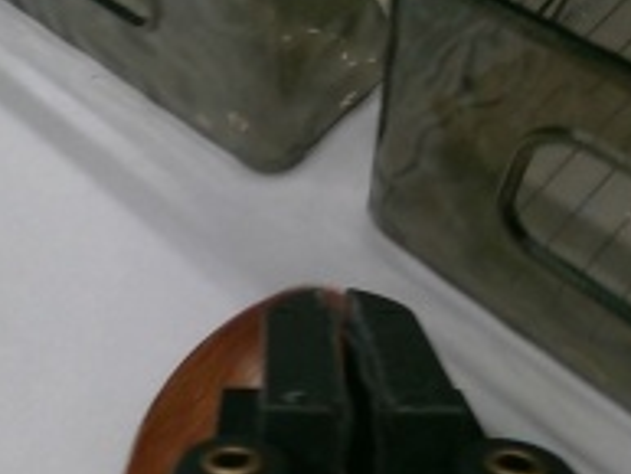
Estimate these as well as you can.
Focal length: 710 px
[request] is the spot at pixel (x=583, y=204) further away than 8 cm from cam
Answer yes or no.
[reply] yes
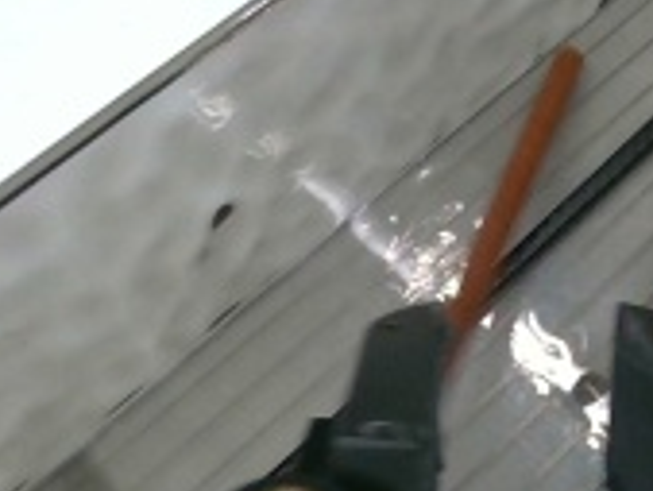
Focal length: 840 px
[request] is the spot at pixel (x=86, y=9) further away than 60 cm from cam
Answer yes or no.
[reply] no
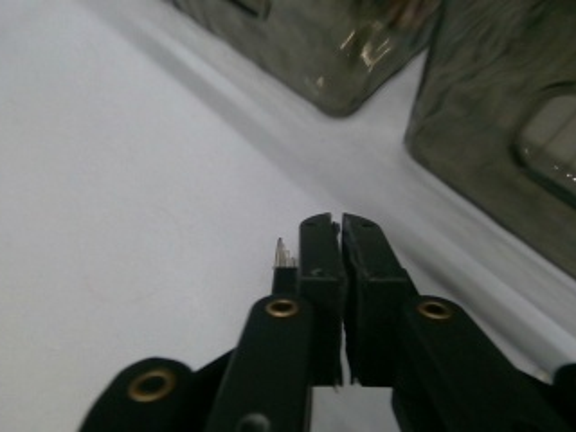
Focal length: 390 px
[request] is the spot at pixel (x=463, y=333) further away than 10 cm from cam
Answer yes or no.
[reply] no
